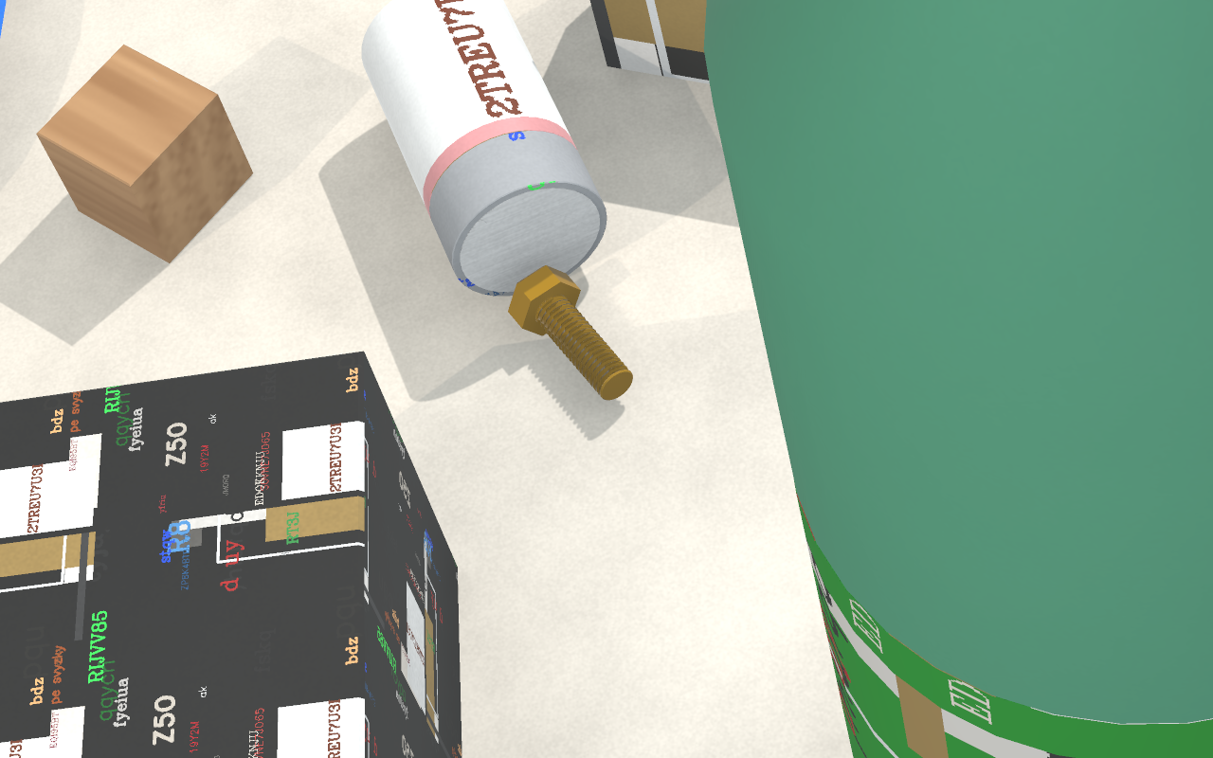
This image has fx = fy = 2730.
Query: How far does the camera sit from the battery at [482, 141]? Tell me briefly.
Result: Estimated at 542mm.
Query: distance camera the block at [146, 153]
Tell me briefly.
Result: Its depth is about 562mm.
Query: What's the distance to the bolt at [569, 329] from the camera position? Tell me briefly.
Result: Close to 542mm.
Query: Judging by depth only, is pixel [686, 154] nearer to the viewer than pixel [163, 736]? Answer yes or no.
Result: No
Query: Depth of pixel [418, 550] from the viewer? Tell me briefly.
Result: Looks like 489mm.
